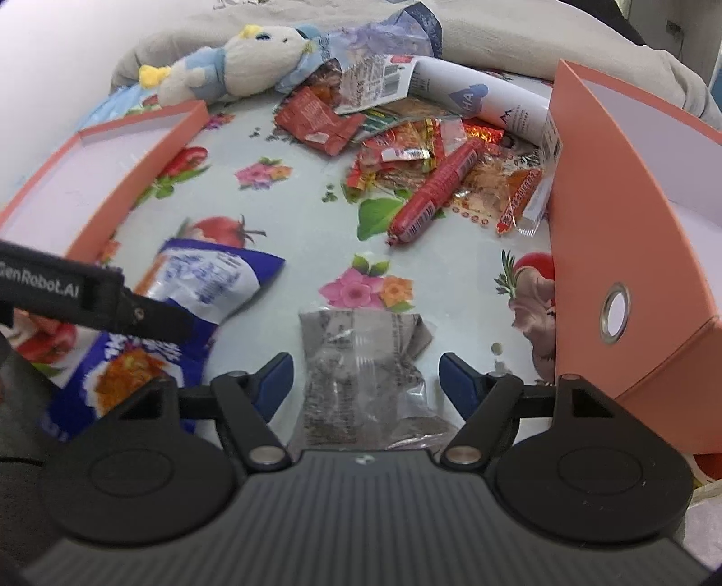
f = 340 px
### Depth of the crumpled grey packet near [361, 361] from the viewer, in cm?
Approximately 12.7 cm

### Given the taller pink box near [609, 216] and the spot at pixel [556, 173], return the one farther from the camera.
The spot at pixel [556, 173]

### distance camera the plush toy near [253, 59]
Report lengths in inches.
Approximately 14.0 in

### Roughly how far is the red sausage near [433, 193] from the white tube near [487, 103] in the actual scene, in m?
Approximately 0.182 m

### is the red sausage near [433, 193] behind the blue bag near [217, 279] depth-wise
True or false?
True

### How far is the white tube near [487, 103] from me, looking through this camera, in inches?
Approximately 12.8 in

